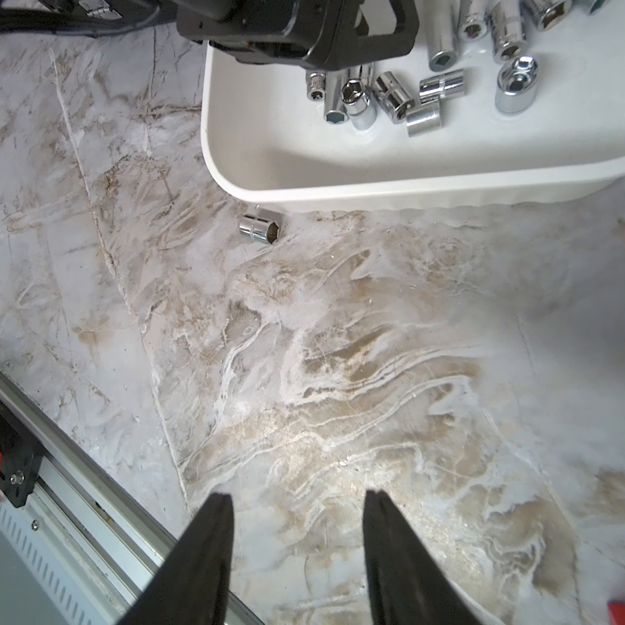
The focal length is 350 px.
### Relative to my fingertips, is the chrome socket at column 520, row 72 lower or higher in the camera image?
The chrome socket at column 520, row 72 is higher in the camera image.

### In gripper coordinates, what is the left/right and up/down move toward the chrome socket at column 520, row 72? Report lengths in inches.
It's 4.6 in to the right and 4.3 in up.

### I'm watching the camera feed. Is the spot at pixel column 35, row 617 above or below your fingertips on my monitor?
The spot at pixel column 35, row 617 appears below the fingertips in the frame.

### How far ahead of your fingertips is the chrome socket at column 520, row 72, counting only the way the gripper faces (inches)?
6.2 in ahead.

